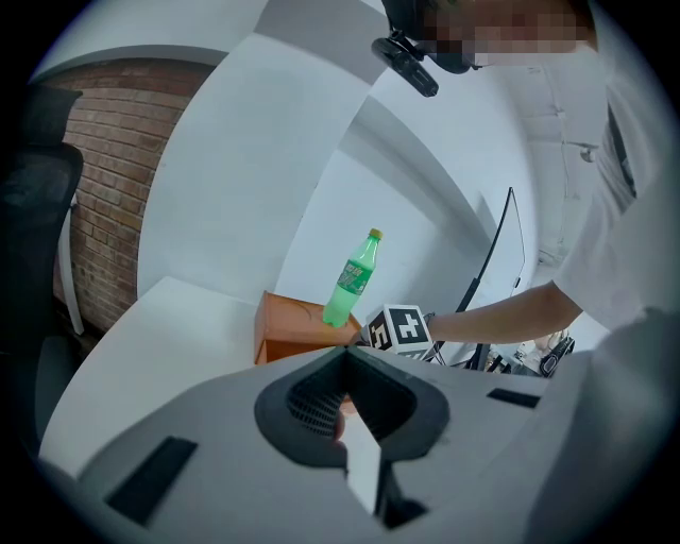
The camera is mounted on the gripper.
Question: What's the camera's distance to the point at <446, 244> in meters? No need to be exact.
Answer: 0.92 m

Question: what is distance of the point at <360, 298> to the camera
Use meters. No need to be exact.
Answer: 0.81 m

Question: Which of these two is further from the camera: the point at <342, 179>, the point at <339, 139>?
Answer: The point at <342, 179>

